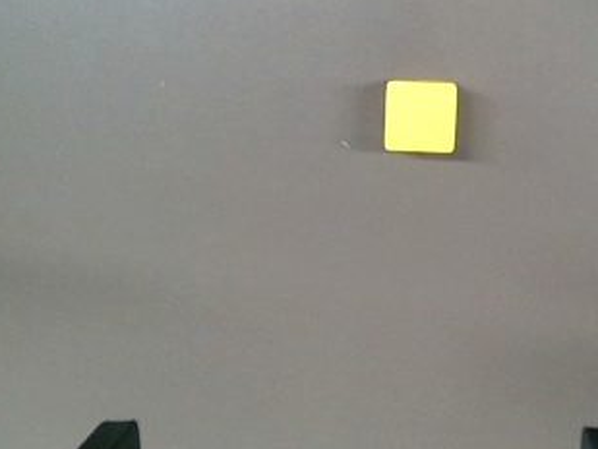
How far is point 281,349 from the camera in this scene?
2.060 ft

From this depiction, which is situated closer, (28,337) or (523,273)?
(523,273)

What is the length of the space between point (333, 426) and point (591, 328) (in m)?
0.226

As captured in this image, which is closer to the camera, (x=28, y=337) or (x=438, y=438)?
(x=438, y=438)

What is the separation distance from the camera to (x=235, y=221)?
0.612 metres

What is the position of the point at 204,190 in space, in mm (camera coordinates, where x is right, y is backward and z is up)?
(-73, -611, 28)

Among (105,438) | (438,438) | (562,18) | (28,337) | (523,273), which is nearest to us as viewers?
(105,438)

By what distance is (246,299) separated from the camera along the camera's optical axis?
0.624m

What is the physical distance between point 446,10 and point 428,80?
54 mm

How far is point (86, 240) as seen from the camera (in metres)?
0.639

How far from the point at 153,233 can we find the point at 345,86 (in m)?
0.195

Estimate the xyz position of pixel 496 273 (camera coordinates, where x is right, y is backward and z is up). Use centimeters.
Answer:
(15.6, -58.1, -3.9)

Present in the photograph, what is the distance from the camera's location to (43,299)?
25.85 inches

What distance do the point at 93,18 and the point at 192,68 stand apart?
8.5 centimetres

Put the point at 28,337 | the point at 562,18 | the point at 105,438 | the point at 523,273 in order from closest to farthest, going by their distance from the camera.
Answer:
the point at 105,438 < the point at 562,18 < the point at 523,273 < the point at 28,337

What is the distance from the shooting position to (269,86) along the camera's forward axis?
58.4 centimetres

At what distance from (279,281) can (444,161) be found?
0.164 metres

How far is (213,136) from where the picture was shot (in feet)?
1.970

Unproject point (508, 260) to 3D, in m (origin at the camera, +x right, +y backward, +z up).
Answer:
(0.165, -0.577, -0.028)

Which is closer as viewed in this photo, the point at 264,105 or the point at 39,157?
the point at 264,105

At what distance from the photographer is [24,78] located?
0.619 meters

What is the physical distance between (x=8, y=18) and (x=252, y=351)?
0.324 metres

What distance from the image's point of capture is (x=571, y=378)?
0.588m
